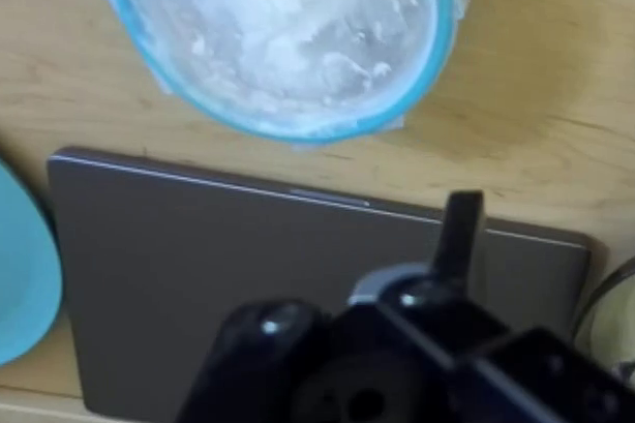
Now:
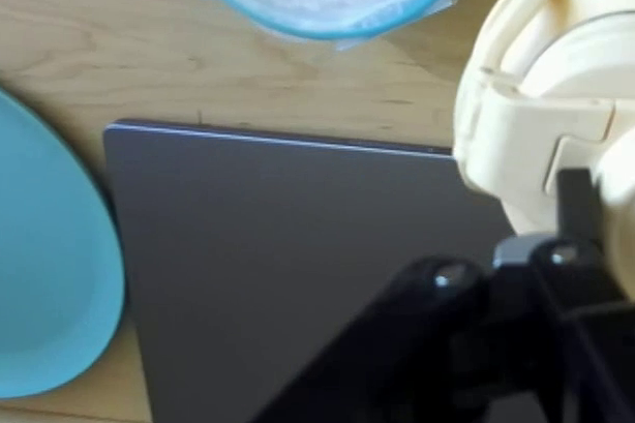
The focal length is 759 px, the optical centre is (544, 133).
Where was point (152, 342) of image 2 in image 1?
[86, 334]
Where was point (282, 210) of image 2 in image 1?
[223, 241]
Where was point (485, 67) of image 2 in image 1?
moved
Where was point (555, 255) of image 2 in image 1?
on the gripper
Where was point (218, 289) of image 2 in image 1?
[156, 299]
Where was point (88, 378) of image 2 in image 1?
[20, 359]
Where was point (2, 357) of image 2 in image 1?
out of view
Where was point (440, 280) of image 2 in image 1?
on the gripper
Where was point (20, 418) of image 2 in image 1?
out of view
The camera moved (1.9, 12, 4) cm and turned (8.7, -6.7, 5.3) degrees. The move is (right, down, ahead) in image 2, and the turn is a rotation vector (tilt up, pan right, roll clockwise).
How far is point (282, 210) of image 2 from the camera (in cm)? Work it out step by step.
Same point in image 1: (223, 241)
Lens distortion: small
Without the rotation = (223, 241) rotated by (-8.7, 6.7, -5.3) degrees = (330, 381)
Parallax in y = 381 - 210 = 171 px
Pixels from centre = 381 - 133 = 248 px
Depth = (focal length · move down - pixels from centre · move ahead) / parallax = (759 · 12 - 248 · 4) / 171 = (9108 - 992) / 171 = 8116 / 171 = 47.5 cm
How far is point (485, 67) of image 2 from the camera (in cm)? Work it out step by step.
Same point in image 1: it moved, so can't triangulate
Depth by eye ≈ 18.5 cm
